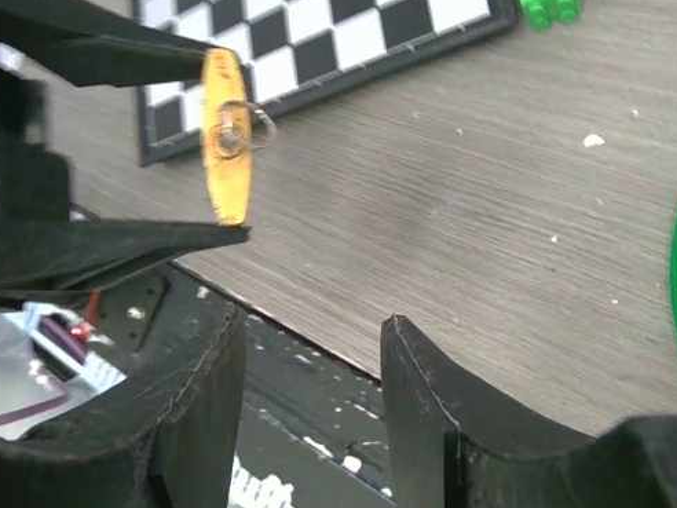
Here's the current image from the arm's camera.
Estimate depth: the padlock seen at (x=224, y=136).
22.0 cm, roughly.

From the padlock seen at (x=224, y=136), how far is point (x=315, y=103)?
Roughly 24.0 cm in a straight line.

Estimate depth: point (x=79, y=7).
It's about 20.9 cm away.

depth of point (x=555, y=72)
37.3 cm from the camera.

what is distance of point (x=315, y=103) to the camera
Maybe 44.9 cm.

